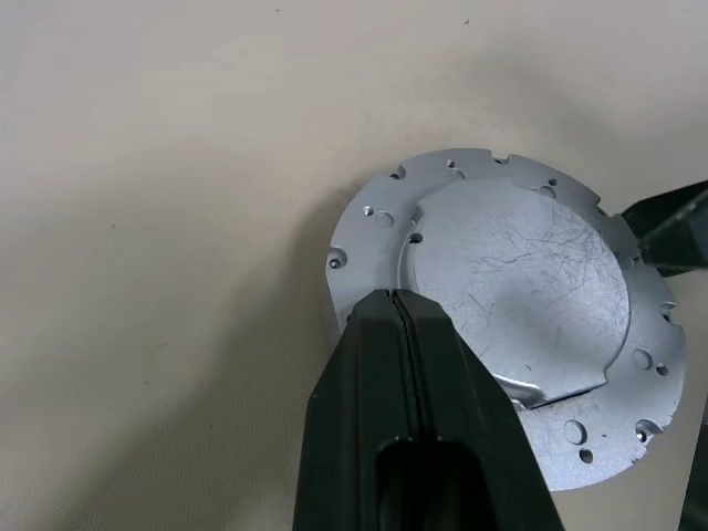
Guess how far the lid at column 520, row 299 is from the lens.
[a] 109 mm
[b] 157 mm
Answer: a
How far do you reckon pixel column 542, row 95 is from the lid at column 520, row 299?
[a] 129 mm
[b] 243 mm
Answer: a
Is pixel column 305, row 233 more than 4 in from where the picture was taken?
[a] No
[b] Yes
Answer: b
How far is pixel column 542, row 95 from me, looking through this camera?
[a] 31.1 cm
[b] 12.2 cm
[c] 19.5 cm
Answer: c
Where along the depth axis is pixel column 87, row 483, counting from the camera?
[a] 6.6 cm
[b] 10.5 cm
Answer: b
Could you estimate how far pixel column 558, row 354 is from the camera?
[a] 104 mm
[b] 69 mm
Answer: a
